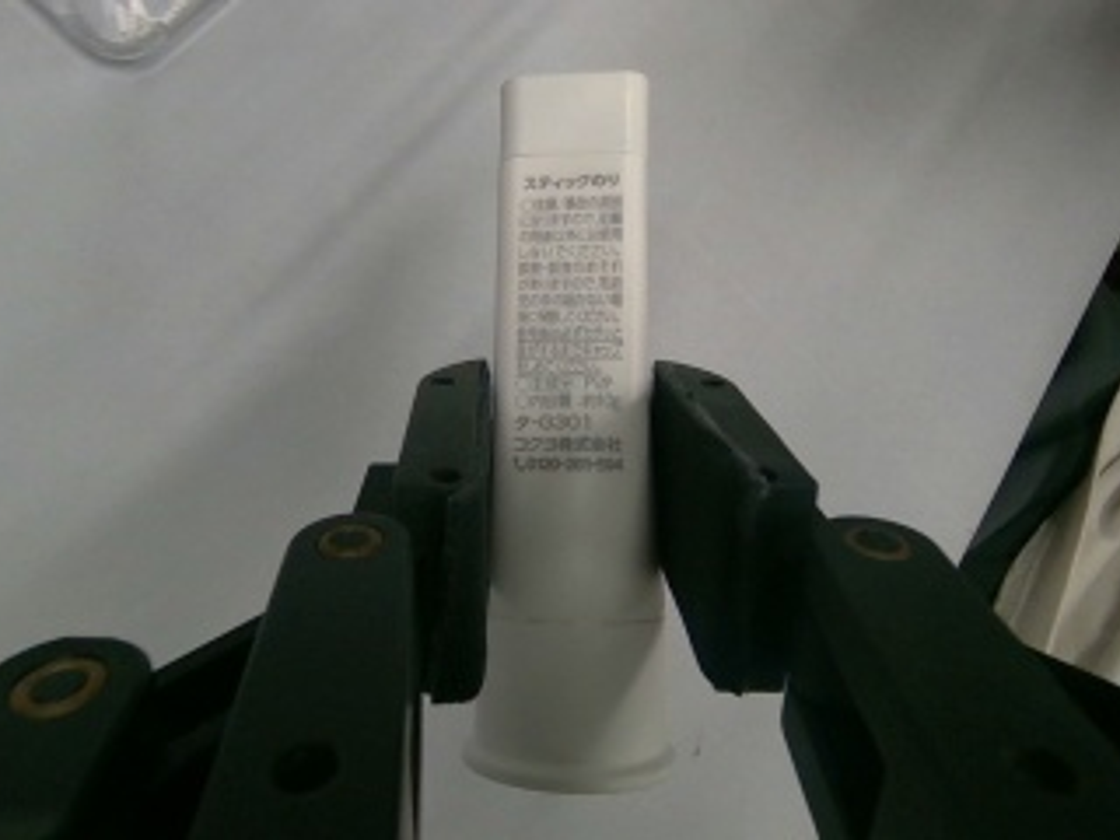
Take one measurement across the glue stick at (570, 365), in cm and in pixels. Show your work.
Physical span ≈ 8.6 cm
Endpoints: (570, 75), (570, 789)
Span in pixels = 789 − 75 = 714 px
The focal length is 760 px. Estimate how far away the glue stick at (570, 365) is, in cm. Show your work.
Depth = focal length × physical span ÷ span in pixels = 760 × 8.6 ÷ 714 = 9.2 cm
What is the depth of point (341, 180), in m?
0.15
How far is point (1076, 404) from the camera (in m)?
0.25
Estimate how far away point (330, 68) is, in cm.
14.7
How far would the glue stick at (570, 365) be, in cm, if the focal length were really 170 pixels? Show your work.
Depth = focal length × physical span ÷ span in pixels = 170 × 8.6 ÷ 714 = 2.0 cm
